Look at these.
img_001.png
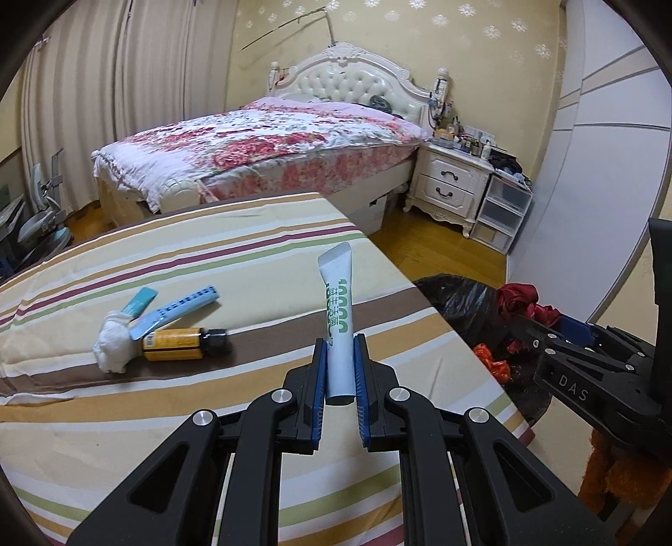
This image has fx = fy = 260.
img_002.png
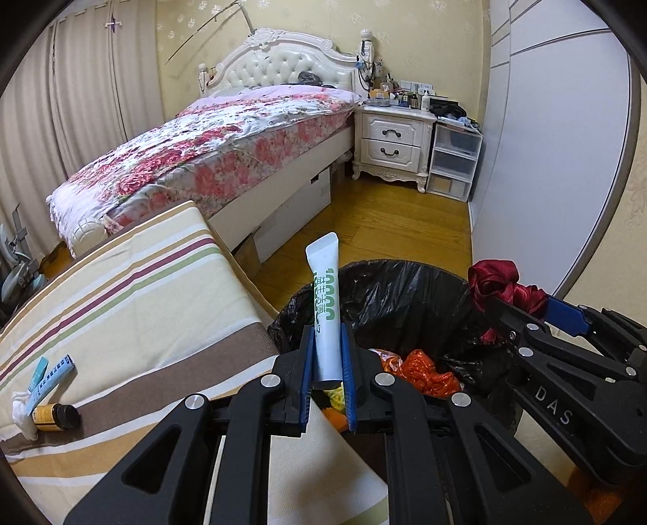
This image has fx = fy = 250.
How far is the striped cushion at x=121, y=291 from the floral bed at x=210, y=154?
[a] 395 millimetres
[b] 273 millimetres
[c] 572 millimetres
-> [c]
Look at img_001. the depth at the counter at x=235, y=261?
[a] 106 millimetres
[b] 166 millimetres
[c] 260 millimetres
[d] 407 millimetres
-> [c]
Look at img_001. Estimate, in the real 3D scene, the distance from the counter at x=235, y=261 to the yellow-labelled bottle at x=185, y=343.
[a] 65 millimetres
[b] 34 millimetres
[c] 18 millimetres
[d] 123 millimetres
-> [d]
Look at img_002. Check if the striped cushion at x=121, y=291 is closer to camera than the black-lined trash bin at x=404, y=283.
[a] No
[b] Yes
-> [b]
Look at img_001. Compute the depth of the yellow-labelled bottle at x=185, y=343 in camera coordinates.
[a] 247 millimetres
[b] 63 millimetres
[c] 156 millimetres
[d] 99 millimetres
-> [c]
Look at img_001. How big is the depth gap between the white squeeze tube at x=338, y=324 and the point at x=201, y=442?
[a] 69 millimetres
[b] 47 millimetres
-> [a]
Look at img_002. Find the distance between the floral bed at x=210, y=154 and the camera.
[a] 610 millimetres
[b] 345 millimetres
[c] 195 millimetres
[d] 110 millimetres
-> [a]
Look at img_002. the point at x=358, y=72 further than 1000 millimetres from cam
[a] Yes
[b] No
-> [a]
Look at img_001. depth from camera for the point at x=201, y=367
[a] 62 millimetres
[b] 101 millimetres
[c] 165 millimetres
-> [c]
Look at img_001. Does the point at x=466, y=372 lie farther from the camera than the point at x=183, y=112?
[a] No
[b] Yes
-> [a]
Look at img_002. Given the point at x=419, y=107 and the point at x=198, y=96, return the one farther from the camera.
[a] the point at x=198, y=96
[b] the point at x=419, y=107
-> [a]
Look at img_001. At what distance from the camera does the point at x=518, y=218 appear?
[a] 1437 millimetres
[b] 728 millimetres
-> [a]
